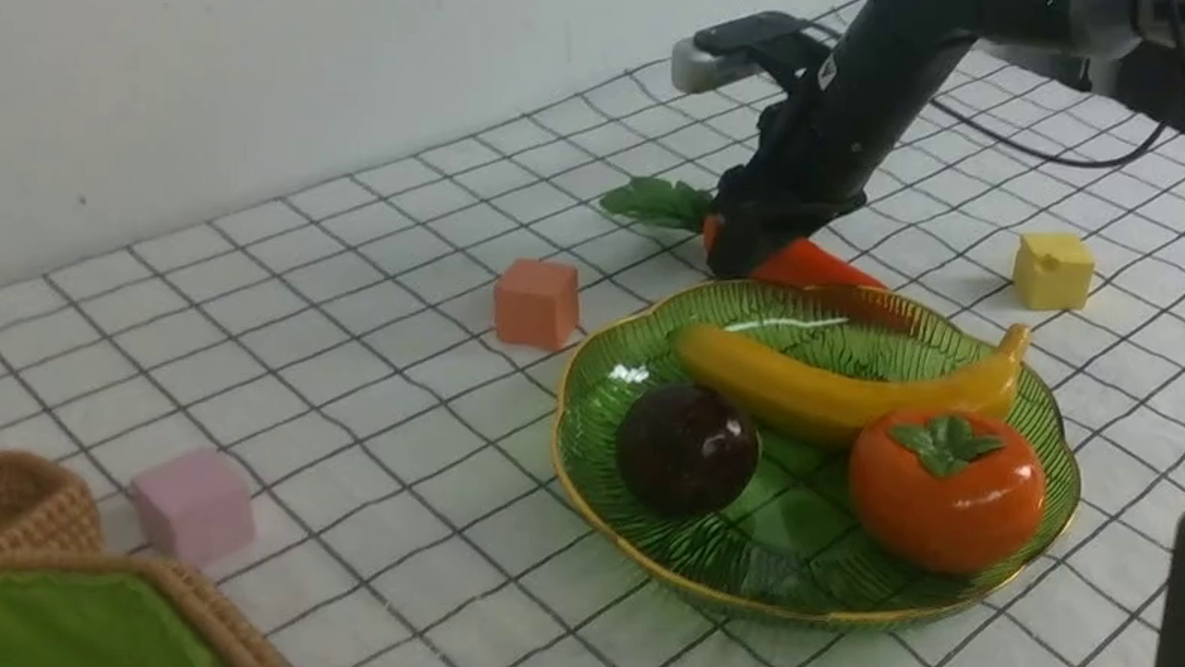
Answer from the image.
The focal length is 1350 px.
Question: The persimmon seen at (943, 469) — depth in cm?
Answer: 59.0 cm.

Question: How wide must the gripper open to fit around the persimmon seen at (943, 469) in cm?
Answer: 8.4 cm

